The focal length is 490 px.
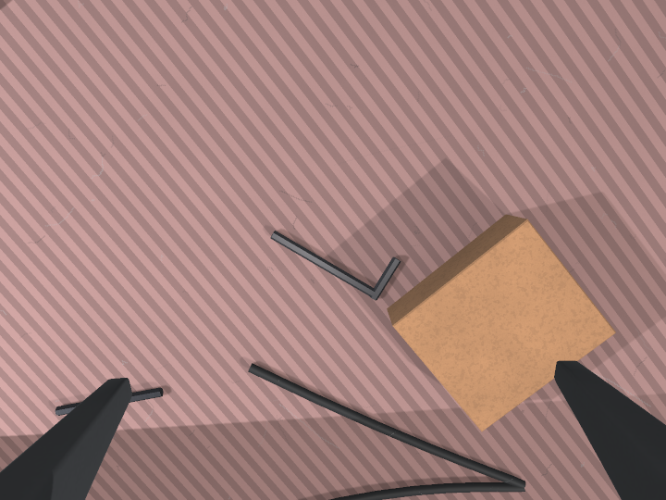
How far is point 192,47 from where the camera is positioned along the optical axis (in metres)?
0.300

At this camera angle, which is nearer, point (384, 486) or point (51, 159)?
point (51, 159)

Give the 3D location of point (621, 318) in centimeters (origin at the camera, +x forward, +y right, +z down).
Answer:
(32.0, 18.8, 4.5)

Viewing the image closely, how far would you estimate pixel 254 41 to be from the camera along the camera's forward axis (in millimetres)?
299

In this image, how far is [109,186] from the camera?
314mm

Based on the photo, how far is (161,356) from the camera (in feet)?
1.082

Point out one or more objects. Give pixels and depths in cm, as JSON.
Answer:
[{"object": "hex key", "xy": [339, 271], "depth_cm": 31.3}, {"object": "box", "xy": [499, 319], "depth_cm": 28.2}]

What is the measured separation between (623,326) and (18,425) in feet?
1.364

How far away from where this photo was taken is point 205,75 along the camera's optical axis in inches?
11.91

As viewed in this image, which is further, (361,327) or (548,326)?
(361,327)

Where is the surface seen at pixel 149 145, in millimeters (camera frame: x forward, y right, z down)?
(310, -116, -66)

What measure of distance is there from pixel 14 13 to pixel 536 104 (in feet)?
1.068

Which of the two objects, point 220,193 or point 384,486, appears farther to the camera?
point 384,486

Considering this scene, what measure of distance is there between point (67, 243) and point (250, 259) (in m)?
0.120

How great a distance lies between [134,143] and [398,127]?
0.167 m

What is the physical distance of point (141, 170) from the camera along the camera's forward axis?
0.312 metres

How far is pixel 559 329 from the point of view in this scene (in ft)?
0.925

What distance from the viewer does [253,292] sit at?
0.322 meters
